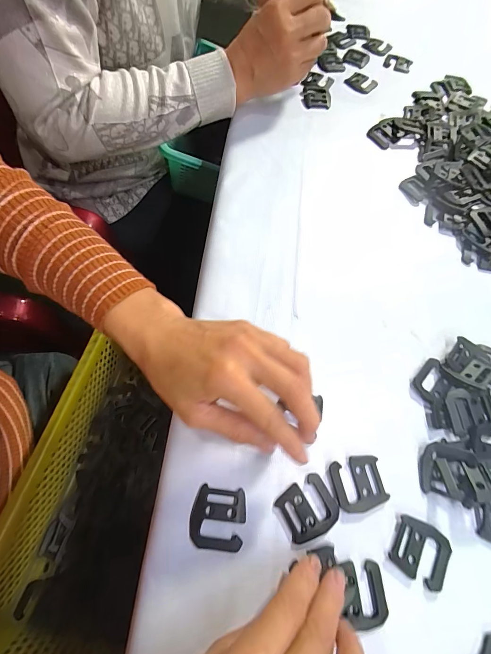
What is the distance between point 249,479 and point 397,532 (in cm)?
11.1

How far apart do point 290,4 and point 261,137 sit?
0.13m

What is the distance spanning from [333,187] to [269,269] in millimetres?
149

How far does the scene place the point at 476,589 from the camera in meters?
0.22

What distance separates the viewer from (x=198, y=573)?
215 mm

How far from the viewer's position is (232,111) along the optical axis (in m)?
0.41

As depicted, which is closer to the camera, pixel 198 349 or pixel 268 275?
pixel 198 349

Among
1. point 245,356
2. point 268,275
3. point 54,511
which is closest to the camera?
point 245,356

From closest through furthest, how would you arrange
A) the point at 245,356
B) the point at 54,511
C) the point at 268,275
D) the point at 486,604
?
the point at 245,356, the point at 486,604, the point at 268,275, the point at 54,511

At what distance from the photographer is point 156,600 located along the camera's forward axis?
0.21 meters

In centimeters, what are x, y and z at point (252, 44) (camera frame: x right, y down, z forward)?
(0.8, -32.6, 37.2)

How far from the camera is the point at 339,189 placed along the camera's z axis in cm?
38.9

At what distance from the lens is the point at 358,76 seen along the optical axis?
18.93 inches

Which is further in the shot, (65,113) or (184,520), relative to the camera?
(65,113)

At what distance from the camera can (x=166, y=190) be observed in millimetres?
567

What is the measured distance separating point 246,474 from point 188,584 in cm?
7.6

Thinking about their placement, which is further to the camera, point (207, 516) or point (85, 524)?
point (85, 524)

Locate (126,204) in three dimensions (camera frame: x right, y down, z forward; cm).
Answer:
(-20.6, -21.1, 55.8)

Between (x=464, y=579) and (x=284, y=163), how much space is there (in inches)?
16.86

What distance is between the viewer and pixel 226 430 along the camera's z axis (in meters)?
0.21

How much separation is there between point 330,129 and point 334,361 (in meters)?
0.33

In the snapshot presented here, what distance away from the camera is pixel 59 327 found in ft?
1.53

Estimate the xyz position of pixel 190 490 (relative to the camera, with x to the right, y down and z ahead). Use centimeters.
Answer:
(-4.1, 12.1, 23.8)
